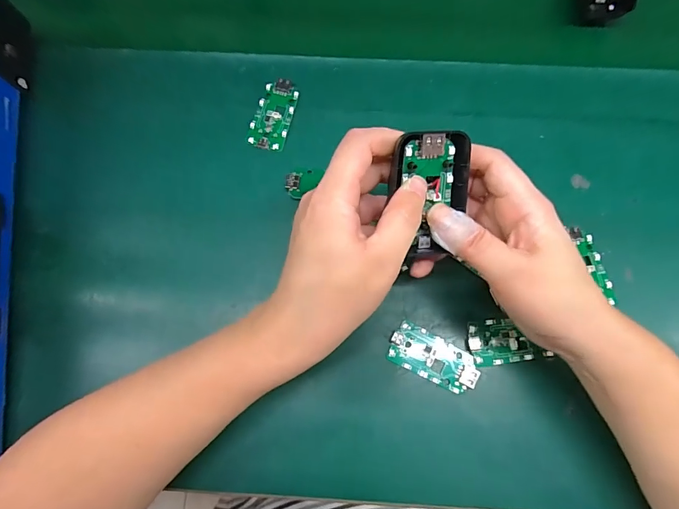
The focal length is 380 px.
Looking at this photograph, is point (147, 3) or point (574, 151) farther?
point (147, 3)

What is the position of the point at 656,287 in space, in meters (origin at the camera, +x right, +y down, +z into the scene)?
(0.238, 0.025, 0.286)

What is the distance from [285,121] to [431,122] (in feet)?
0.40

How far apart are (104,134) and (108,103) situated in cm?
3.4

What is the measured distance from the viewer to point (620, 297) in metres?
0.28

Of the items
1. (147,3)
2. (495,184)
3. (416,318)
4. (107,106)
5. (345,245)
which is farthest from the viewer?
(147,3)

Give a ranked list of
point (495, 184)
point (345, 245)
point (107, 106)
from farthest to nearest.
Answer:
1. point (107, 106)
2. point (495, 184)
3. point (345, 245)

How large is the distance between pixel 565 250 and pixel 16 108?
412 mm

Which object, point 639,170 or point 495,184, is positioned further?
point 639,170

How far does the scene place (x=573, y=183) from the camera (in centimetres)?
30.7

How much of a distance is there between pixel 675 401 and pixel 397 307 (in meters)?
0.16

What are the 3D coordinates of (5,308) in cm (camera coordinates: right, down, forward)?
(-23.9, 3.9, 27.4)

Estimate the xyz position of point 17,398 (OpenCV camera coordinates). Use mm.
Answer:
(-235, 105, 278)

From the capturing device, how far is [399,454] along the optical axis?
26.4cm

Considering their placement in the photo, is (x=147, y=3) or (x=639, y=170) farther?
(x=147, y=3)

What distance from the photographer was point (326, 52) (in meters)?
0.49

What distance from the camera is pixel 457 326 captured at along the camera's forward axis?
28.2 centimetres

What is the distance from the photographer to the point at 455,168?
0.703 ft

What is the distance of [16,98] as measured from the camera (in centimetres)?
31.0

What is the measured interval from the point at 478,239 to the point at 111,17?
429 millimetres

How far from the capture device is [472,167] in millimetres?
219

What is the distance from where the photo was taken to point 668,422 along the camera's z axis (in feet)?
0.66

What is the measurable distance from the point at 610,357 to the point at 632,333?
18mm
